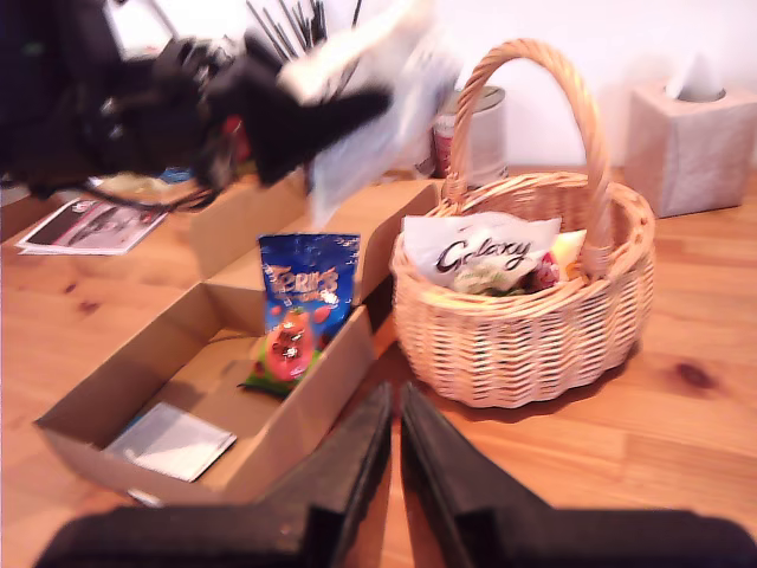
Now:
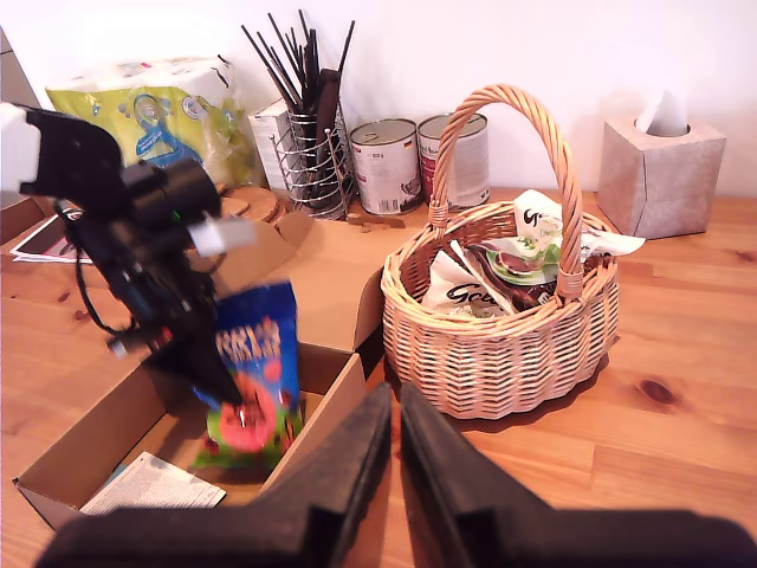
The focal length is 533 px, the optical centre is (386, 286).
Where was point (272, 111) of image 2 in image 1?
hidden
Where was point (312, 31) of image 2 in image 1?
[319, 3]
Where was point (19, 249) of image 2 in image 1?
[27, 240]
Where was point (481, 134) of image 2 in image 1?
[499, 107]
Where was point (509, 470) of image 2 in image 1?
[531, 461]
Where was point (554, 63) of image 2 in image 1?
[575, 28]
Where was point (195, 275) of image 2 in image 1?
moved
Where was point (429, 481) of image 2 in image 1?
on the gripper
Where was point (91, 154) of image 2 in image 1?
moved
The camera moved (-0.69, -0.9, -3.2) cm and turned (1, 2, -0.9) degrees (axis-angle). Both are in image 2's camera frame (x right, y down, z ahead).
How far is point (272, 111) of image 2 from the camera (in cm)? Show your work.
Same point in image 1: hidden, so can't triangulate
Estimated depth ≈ 80.3 cm
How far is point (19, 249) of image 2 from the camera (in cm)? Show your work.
Same point in image 1: (27, 240)
Lens distortion: small
With the camera's turn undone = (27, 240) rotated by (-1, -2, 0.9) degrees = (1, 242)
Disparity in x = 1 - 19 = -18 px
Pixels from centre = 1 - 386 = -385 px
Depth = (focal length × move right - pixels from centre × move ahead) / disparity = (533 × (-0.69) - (-385) × (-3.2)) / (-18) = (-367.77 - 1232) / (-18) = -1599.77 / (-18) = 88.9 cm
